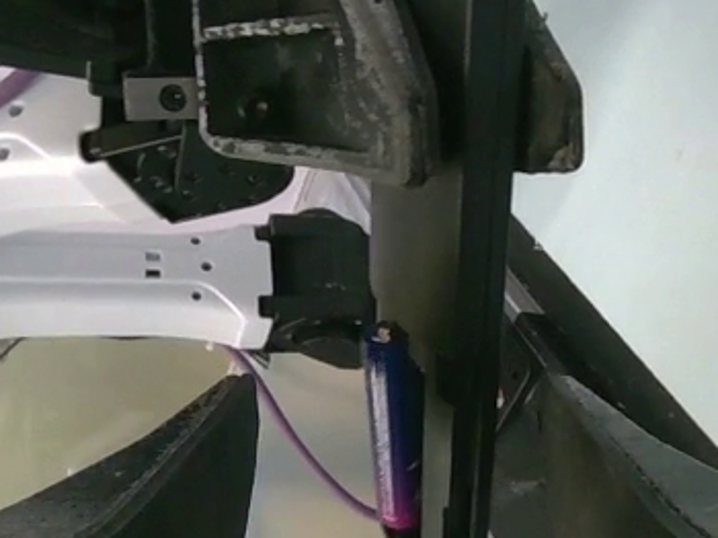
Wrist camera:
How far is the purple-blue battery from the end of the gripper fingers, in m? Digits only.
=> 0.005
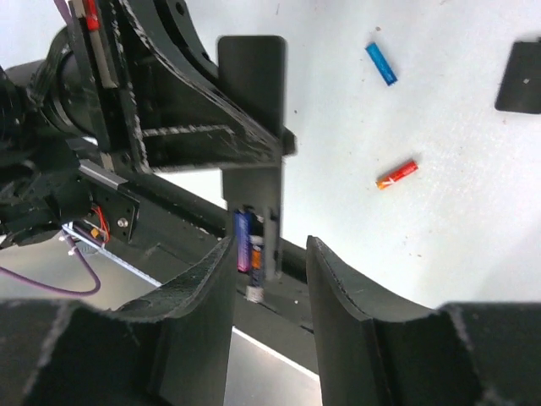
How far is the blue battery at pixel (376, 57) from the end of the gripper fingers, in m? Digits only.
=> 0.247
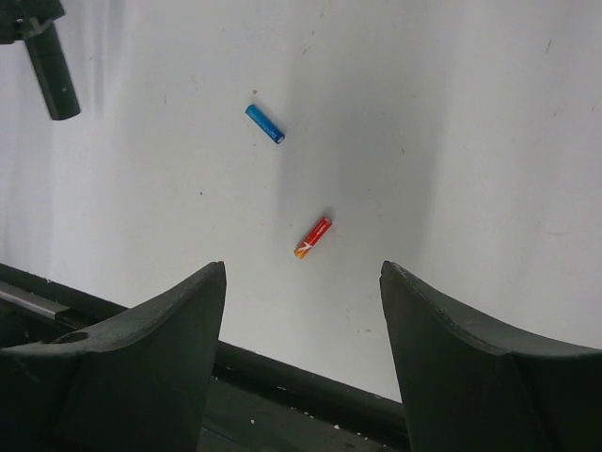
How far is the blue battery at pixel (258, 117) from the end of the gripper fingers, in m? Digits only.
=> 0.214
